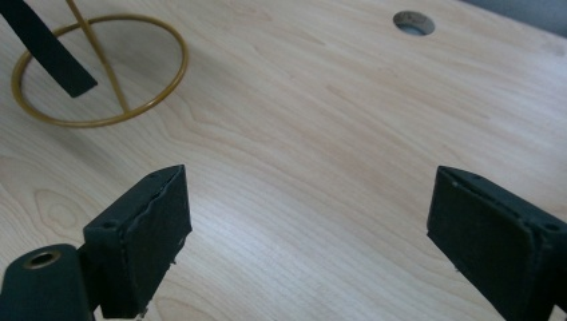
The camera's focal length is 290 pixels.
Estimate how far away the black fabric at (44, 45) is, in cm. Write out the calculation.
Real size ~ 1.4 cm
Endpoints: (33, 55), (54, 37)
Apparent size = sqrt((54 - 33)**2 + (55 - 37)**2) = 28 px
Distance = focal length * real size / apparent size = 290 * 1.4 / 28 = 14.5 cm
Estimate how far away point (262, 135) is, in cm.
24.7
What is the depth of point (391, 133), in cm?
25.5
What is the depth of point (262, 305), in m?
0.18
